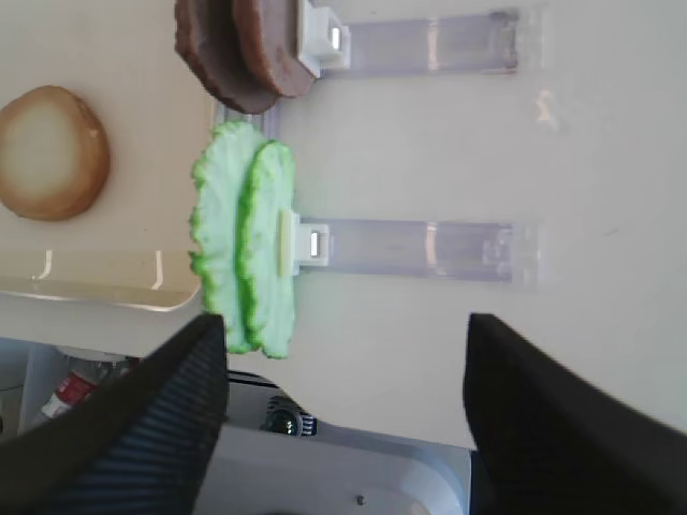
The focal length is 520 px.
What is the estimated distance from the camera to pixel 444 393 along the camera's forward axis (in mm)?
313

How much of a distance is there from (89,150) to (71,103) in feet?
0.125

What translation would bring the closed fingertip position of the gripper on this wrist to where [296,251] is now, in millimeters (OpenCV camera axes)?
(-28, -19, 171)

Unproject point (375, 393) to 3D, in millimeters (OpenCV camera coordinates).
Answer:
(18, 94, 324)

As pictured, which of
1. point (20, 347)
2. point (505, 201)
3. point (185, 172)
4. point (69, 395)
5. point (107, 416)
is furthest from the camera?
point (20, 347)

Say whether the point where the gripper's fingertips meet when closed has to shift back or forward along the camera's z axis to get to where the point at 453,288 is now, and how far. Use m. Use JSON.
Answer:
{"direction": "forward", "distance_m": 0.192}

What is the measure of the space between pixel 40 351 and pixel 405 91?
1166 millimetres

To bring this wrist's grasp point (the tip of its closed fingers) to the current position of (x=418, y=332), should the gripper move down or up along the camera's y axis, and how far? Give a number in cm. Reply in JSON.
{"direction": "down", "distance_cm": 3.1}

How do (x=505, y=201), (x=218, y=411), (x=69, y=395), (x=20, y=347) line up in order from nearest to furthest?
1. (x=218, y=411)
2. (x=505, y=201)
3. (x=69, y=395)
4. (x=20, y=347)

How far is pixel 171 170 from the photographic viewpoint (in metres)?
0.368

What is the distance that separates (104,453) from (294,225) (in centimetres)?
23.2

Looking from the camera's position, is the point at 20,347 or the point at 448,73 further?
the point at 20,347

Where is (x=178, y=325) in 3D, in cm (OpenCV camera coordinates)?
(-11.6, 5.9, 36.2)

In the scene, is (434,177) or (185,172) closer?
(434,177)

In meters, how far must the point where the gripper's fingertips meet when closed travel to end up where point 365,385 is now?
0.214

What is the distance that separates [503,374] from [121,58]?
14.94 inches

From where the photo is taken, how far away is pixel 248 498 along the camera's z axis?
58.2 cm

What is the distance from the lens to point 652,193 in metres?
0.290

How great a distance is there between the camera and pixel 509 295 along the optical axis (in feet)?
1.005

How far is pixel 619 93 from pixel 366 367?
21.6 centimetres

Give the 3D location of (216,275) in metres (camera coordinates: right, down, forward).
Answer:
(-0.055, 0.015, 0.221)

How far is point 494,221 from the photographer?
0.310 m

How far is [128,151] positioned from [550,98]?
0.284 metres

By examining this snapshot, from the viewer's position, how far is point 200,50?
0.269 m

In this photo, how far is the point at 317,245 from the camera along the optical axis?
0.314 m

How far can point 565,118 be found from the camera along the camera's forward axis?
30.3 centimetres

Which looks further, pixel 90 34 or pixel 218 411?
pixel 90 34
